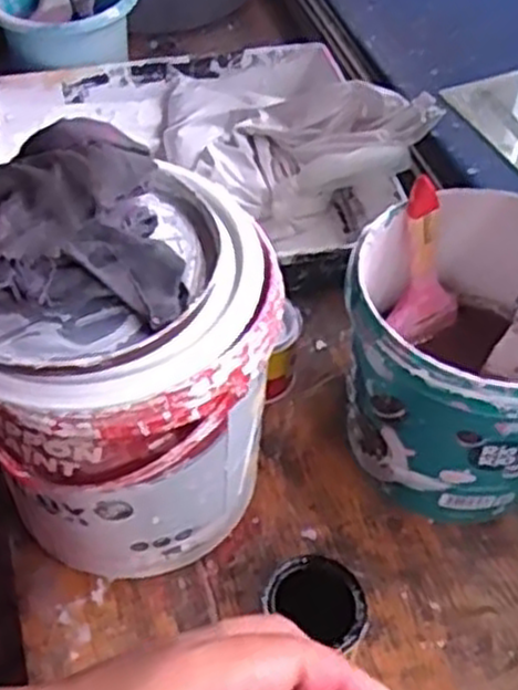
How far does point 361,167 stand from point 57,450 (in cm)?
38.1

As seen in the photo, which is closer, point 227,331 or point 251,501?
point 227,331

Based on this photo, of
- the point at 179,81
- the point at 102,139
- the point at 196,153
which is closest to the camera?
the point at 102,139

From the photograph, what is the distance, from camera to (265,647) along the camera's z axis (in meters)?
0.303

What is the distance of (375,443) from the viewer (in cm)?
56.0

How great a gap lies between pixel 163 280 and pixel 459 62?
1.924 ft

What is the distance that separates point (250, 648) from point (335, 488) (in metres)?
0.297

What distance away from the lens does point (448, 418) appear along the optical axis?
0.491m

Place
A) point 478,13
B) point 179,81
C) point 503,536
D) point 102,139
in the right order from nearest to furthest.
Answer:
point 102,139 < point 503,536 < point 179,81 < point 478,13

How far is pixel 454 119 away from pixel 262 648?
579mm

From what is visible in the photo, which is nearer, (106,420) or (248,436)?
(106,420)

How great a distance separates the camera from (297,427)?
623mm

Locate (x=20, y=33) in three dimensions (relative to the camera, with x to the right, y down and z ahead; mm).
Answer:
(-222, -290, 749)

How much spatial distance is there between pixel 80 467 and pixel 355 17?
0.647 metres

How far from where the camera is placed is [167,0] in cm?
88.7

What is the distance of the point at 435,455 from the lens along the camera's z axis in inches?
20.58

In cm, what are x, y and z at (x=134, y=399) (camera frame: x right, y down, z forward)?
(-5.9, 2.6, 39.8)

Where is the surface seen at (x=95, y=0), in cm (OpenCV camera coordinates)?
(-15.0, -31.6, 74.0)

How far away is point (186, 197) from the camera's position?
0.462m

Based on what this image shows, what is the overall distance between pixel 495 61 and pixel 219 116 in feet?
1.053

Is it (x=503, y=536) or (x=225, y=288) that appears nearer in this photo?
(x=225, y=288)

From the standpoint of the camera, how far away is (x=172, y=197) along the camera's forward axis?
46.6 centimetres

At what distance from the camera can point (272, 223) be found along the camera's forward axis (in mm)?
710
